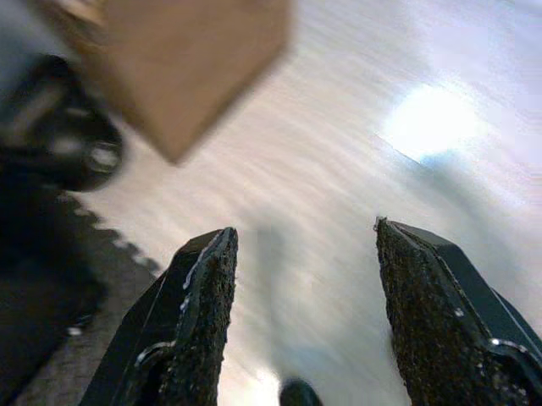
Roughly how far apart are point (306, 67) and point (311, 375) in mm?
663

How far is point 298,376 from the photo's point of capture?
570mm

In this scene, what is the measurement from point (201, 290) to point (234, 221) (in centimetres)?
60.2

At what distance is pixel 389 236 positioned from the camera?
9.5 centimetres

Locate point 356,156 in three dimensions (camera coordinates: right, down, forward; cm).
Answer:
(17.2, -9.7, 71.9)

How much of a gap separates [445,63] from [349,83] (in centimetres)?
23.1

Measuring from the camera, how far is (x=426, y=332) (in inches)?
2.87

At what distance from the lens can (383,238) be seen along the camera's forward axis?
101 millimetres

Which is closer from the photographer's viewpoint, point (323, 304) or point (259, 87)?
point (323, 304)

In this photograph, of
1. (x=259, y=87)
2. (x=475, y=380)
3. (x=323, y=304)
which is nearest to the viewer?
(x=475, y=380)

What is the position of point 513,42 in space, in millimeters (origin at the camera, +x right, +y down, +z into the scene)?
(573, -385, 815)

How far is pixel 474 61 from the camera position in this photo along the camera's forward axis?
803 millimetres

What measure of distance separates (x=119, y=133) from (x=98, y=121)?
0.172 ft

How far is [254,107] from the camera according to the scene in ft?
2.620

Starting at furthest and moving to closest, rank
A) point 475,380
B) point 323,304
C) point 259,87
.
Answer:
point 259,87
point 323,304
point 475,380

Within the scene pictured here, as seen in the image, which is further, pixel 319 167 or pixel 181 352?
pixel 319 167

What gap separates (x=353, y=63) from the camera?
0.818 meters

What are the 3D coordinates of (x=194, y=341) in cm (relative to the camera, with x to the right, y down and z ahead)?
(-1.5, 2.7, 6.7)

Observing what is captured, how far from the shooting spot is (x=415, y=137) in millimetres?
733

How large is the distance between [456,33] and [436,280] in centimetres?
95.9

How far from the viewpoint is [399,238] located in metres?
0.088

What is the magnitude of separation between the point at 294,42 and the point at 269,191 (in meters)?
0.400

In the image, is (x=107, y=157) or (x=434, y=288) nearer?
(x=434, y=288)
